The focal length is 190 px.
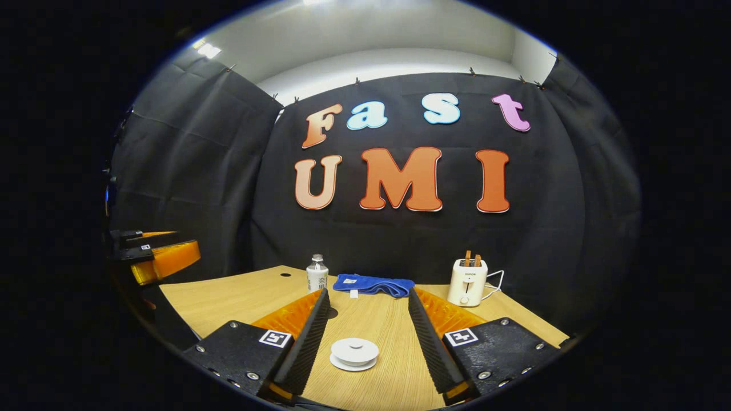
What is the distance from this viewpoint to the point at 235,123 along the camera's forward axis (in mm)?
859

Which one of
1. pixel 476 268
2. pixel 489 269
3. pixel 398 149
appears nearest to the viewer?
pixel 476 268

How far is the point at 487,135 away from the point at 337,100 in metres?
0.986

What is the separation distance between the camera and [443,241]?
2.341 feet

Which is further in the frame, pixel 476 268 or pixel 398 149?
pixel 398 149

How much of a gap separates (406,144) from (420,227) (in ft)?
1.451

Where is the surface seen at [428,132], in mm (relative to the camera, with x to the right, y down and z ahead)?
(285, -425, 765)

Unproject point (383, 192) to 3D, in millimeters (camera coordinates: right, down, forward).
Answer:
(68, -91, 821)

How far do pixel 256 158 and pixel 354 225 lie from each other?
891 millimetres

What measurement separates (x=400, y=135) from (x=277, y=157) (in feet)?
2.693

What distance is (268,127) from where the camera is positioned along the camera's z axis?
3.813 ft

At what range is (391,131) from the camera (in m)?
0.836

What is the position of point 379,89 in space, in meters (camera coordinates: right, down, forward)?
(0.072, -0.893, 0.943)

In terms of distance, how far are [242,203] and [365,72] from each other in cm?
146.8

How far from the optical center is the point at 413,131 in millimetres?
794

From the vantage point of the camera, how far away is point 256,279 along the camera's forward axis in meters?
0.657

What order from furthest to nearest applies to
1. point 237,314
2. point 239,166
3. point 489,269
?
point 239,166
point 489,269
point 237,314

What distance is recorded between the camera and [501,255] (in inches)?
23.88

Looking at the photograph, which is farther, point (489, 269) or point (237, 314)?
point (489, 269)

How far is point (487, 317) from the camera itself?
1.211 ft

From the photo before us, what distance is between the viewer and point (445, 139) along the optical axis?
72.7 cm

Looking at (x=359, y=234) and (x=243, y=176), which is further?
(x=243, y=176)

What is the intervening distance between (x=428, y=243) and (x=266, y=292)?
70.3 cm
